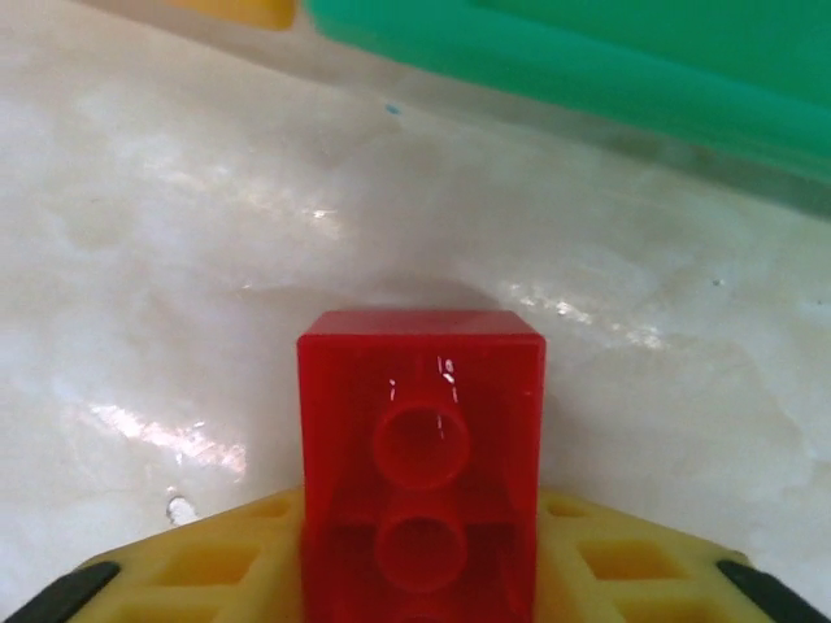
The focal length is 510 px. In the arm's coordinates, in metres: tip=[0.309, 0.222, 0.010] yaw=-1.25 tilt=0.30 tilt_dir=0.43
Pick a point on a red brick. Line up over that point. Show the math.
Red brick: pixel (418, 390)
Spot straight below the gripper: (419, 509)
Offset right in the image ≈ 0.001 m
Offset up in the image ≈ 0.029 m
Image right, in the arm's axes = (cos(yaw), sin(yaw)) = (cos(-1.25), sin(-1.25)) = (0.315, -0.949)
Image up, in the arm's axes = (-sin(yaw), cos(yaw)) = (0.949, 0.315)
Move = offset right · image right + offset up · image up = 0.001 · (0.315, -0.949) + 0.029 · (0.949, 0.315) = (0.028, 0.008) m
Target = tip + move = (0.309, 0.222) + (0.028, 0.008) = (0.337, 0.230) m
Distance to move = √(0.028² + 0.008²) = 0.029 m
Lined up to begin with (within 0.02 m)? 0.029 ≥ 0.02, so no
